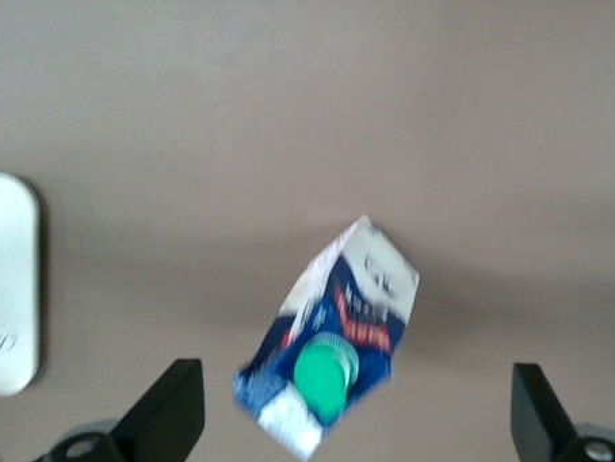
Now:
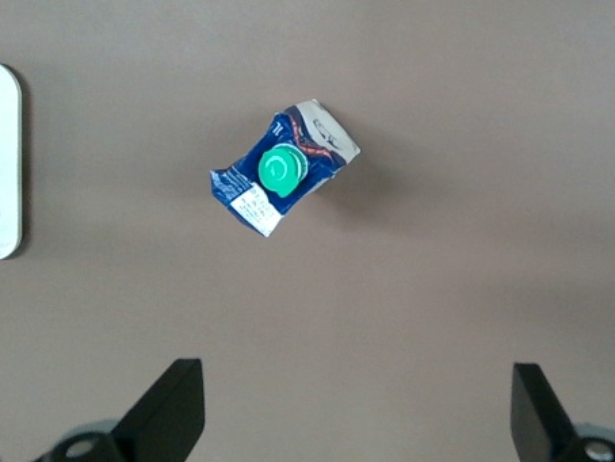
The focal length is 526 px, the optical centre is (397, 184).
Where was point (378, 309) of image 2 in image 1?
[442, 460]
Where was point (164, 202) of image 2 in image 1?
[193, 331]
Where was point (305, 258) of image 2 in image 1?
hidden
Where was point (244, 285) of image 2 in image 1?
hidden
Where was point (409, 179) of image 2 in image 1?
[479, 311]
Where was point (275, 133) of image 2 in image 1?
[317, 323]
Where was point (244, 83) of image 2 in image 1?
[283, 198]
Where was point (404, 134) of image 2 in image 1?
[473, 258]
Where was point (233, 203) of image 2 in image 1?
[263, 414]
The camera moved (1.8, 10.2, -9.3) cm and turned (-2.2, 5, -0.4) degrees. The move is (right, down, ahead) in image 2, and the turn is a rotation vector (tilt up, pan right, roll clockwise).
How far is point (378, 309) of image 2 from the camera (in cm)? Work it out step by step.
Same point in image 1: (442, 460)
Lens distortion: small
Corrected for the turn = (442, 460) rotated by (2.2, -5, 0.4) degrees = (394, 434)
Parallax in y = 434 - 309 = 125 px
Pixels from centre = 434 - 184 = 250 px
Depth = (focal length · move down - pixels from centre · move ahead) / parallax = (526 · 10.2 - 250 · (-9.3)) / 125 = (5365.2 - (-2325)) / 125 = 7690.2 / 125 = 61.5 cm
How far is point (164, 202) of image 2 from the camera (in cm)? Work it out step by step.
Same point in image 1: (193, 331)
Lens distortion: small
Corrected for the turn = (193, 331) rotated by (2.2, -5, 0.4) degrees = (140, 313)
Parallax in y = 313 - 202 = 111 px
Pixels from centre = 313 - 184 = 129 px
Depth = (focal length · move down - pixels from centre · move ahead) / parallax = (526 · 10.2 - 129 · (-9.3)) / 111 = (5365.2 - (-1199.7)) / 111 = 6564.9 / 111 = 59.1 cm
